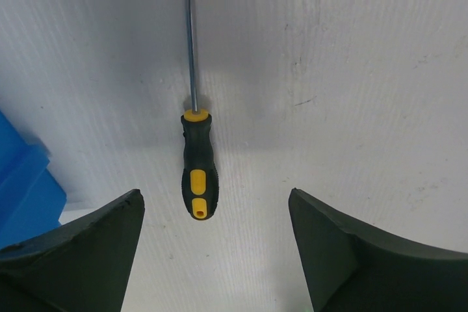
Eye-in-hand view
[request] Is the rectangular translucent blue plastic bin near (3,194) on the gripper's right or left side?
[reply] left
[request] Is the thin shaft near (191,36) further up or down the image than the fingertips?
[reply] Up
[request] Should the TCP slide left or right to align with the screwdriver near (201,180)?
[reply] left
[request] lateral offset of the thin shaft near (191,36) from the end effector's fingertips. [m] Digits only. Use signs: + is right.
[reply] -0.013
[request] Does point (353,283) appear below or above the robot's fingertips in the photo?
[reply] Below
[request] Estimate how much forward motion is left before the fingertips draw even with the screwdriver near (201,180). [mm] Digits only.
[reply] 23
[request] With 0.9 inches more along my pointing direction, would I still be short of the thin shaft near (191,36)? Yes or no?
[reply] Yes
